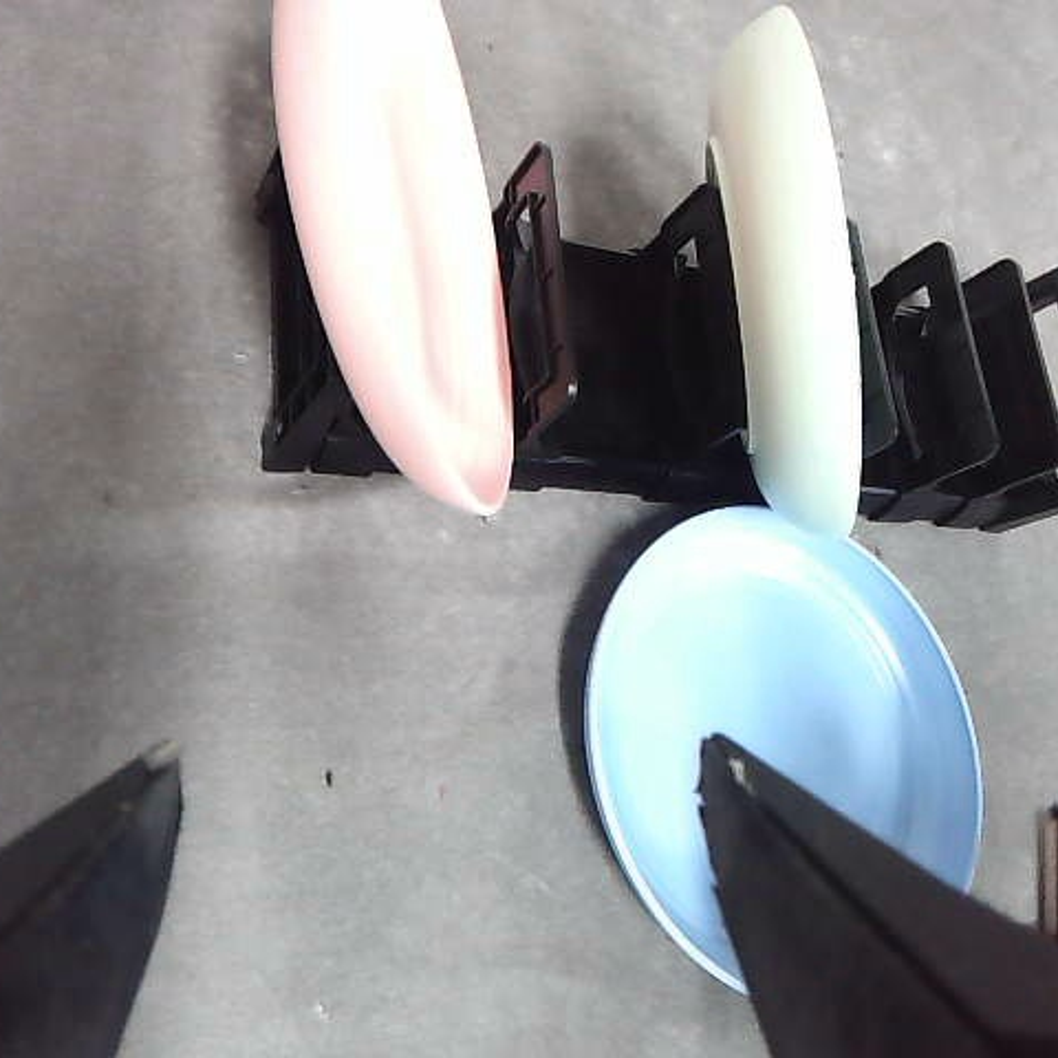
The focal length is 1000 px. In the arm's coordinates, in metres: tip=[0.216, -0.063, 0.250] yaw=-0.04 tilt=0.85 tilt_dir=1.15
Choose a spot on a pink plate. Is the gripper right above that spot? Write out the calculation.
Pink plate: pixel (384, 175)
Going straight down, the gripper lands at: (162, 897)
Offset right in the image ≈ 0.019 m
Offset up in the image ≈ 0.178 m
Image right, in the arm's axes = (cos(yaw), sin(yaw)) = (cos(-0.04), sin(-0.04)) = (0.999, -0.040)
Image up, in the arm's axes = (-sin(yaw), cos(yaw)) = (0.040, 0.999)
Move = offset right × image right + offset up × image up = 0.019 × (0.999, -0.040) + 0.178 × (0.040, 0.999) = (0.026, 0.177) m
New position = tip + move = (0.216, -0.063) + (0.026, 0.177) = (0.242, 0.114) m
Length of the move = √(0.026² + 0.177²) = 0.179 m
Lined up (within 0.02 m)? 0.179 ≥ 0.02, so no
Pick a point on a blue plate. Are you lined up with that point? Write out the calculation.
Blue plate: pixel (757, 629)
Going straight down, the gripper lands at: (162, 897)
Offset right in the image ≈ 0.240 m
Offset up in the image ≈ 0.115 m
Image right, in the arm's axes = (cos(yaw), sin(yaw)) = (cos(-0.04), sin(-0.04)) = (0.999, -0.040)
Image up, in the arm's axes = (-sin(yaw), cos(yaw)) = (0.040, 0.999)
Move = offset right × image right + offset up × image up = 0.240 × (0.999, -0.040) + 0.115 × (0.040, 0.999) = (0.244, 0.105) m
New position = tip + move = (0.216, -0.063) + (0.244, 0.105) = (0.460, 0.042) m
Length of the move = √(0.244² + 0.105²) = 0.266 m
Lined up (within 0.02 m)? 0.266 ≥ 0.02, so no
